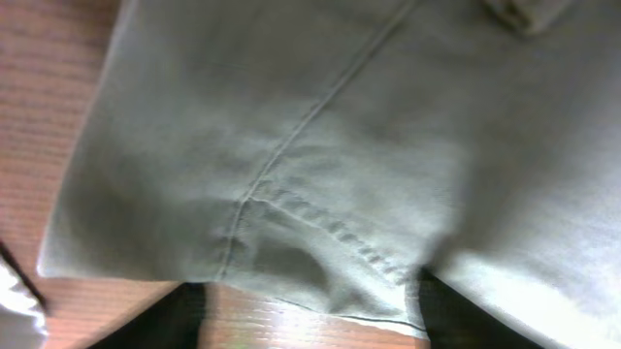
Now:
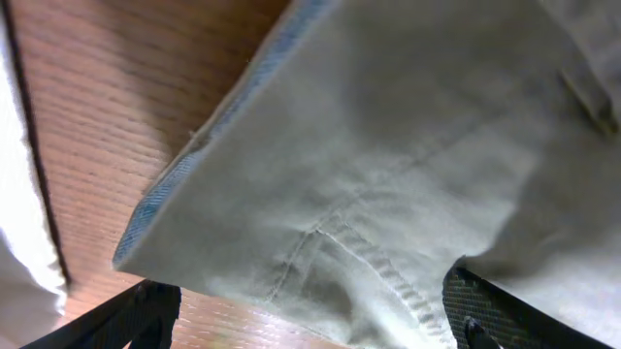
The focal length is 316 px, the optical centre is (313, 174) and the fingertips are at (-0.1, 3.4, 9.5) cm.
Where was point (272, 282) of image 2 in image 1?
[215, 259]
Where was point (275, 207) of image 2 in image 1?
[189, 179]
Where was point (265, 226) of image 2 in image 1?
[187, 200]
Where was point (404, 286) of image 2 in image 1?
[367, 250]
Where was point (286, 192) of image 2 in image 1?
[195, 160]
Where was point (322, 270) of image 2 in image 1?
[276, 241]
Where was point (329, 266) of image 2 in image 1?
[283, 235]
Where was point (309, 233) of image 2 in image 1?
[243, 202]
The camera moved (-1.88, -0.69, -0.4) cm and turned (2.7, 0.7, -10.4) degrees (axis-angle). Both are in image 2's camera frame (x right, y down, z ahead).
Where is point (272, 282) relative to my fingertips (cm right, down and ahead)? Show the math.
Same point in image 1: (215, 259)
Lens distortion: small
Without the rotation = (215, 259) rotated by (-2.7, -0.7, 10.4) degrees = (194, 256)
Disparity in x = 194 - 272 = -78 px
Pixels from centre = 194 - 313 = -119 px
Depth = (focal length · move right - pixels from centre · move ahead) / disparity = (316 · (-1.88) - (-119) · (-0.4)) / (-78) = (-594.08 - 47.6) / (-78) = -641.68 / (-78) = 8.2 cm
Right of the camera = (x - centre x) · depth / focal length = (272 - 313) · 8.2 / 316 = -1.1 cm
Down from the camera = (y - centre y) · depth / focal length = (282 - 174) · 8.2 / 316 = 2.8 cm
From the fingertips = (right, down, depth) - fingertips = (-1.1, 2.8, 8.2) - (-0.1, 3.4, 9.5) = (-1.0, -0.6, -1.3) cm
Between the fingers? maybe
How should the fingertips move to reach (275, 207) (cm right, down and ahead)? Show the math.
Same point in image 1: (189, 179)
Lens distortion: small
Without the rotation = (189, 179) rotated by (-2.7, -0.7, 10.4) degrees = (184, 171)
Disparity in x = 184 - 275 = -91 px
Pixels from centre = 184 - 313 = -129 px
Depth = (focal length · move right - pixels from centre · move ahead) / disparity = (316 · (-1.88) - (-129) · (-0.4)) / (-91) = (-594.08 - 51.6) / (-91) = -645.68 / (-91) = 7.1 cm
Right of the camera = (x - centre x) · depth / focal length = (275 - 313) · 7.1 / 316 = -0.9 cm
Down from the camera = (y - centre y) · depth / focal length = (207 - 174) · 7.1 / 316 = 0.7 cm
From the fingertips = (right, down, depth) - fingertips = (-0.9, 0.7, 7.1) - (-0.1, 3.4, 9.5) = (-0.8, -2.7, -2.4) cm
Between the fingers? no
